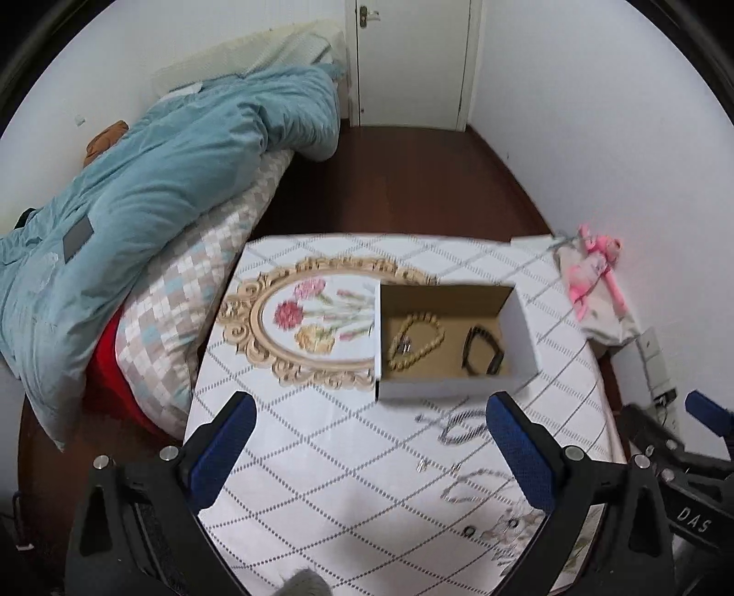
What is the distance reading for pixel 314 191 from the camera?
4.257 feet

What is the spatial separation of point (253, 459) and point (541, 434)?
298 mm

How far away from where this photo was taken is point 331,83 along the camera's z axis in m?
1.114

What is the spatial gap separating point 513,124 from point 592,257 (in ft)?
3.295

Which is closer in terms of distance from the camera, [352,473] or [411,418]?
[352,473]

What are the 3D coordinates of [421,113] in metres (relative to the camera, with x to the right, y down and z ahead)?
(0.396, -1.513, 1.733)

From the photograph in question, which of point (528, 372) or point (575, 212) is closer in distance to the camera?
point (528, 372)

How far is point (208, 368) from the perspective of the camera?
32.9cm

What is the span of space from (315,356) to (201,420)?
172 millimetres

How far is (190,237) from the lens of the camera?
1.423ft

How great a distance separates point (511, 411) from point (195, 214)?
1.750 ft

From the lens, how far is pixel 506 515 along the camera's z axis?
0.226m

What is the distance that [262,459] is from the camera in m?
0.269

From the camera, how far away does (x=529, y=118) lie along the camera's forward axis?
980 millimetres

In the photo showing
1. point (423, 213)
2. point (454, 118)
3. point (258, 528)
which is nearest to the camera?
point (258, 528)

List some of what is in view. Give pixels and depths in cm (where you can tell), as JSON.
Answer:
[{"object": "blue quilt", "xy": [161, 184], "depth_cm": 33.6}, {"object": "thin silver chain", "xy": [473, 486]}, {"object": "black bracelet", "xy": [482, 351]}, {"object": "open cardboard box", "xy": [519, 362], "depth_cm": 29.8}, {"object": "silver link bracelet", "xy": [464, 427]}, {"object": "beige bead bracelet", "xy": [415, 339]}]

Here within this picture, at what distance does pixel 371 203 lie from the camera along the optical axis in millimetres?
1234

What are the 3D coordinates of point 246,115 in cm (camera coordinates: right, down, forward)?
(-26.5, -42.3, 45.7)
